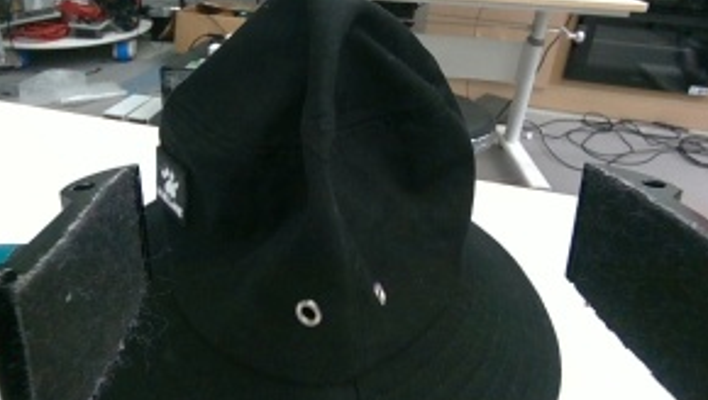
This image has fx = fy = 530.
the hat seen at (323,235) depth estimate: 16.9 cm
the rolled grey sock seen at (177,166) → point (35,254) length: not in this picture
